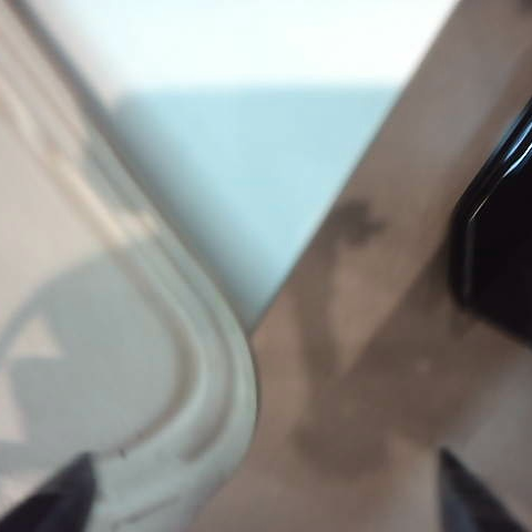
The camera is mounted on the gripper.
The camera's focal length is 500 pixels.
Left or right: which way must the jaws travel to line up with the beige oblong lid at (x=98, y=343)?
Left.

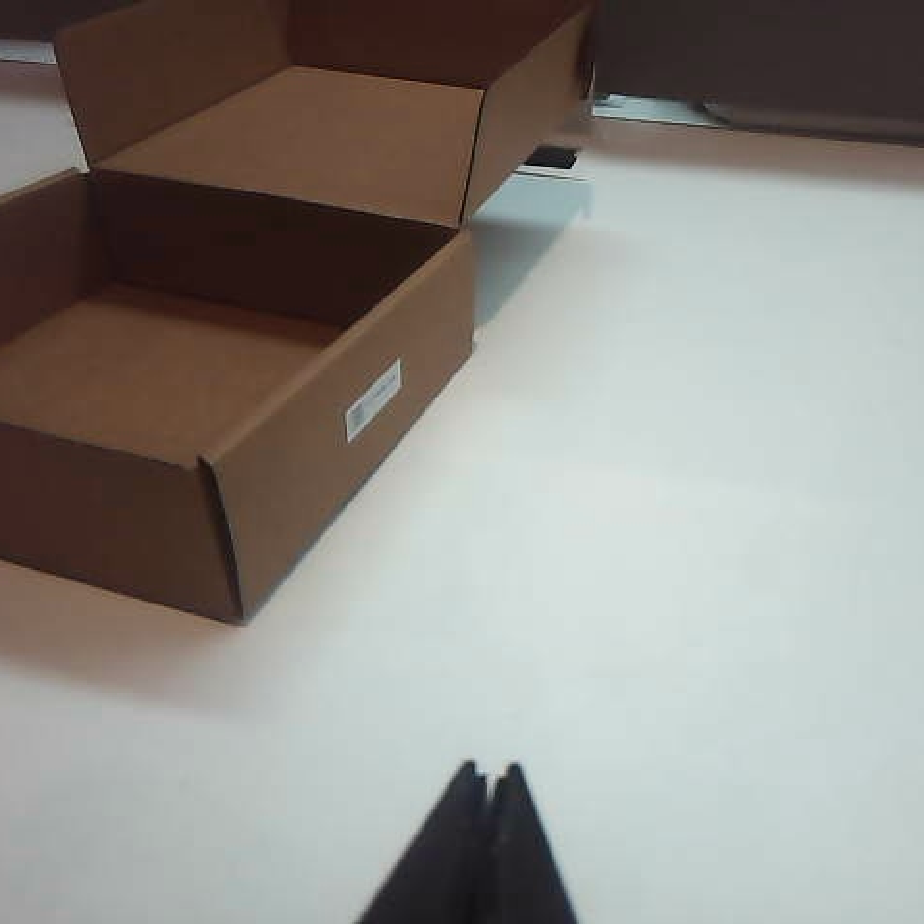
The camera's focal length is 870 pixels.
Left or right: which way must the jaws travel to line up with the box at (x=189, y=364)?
Left.

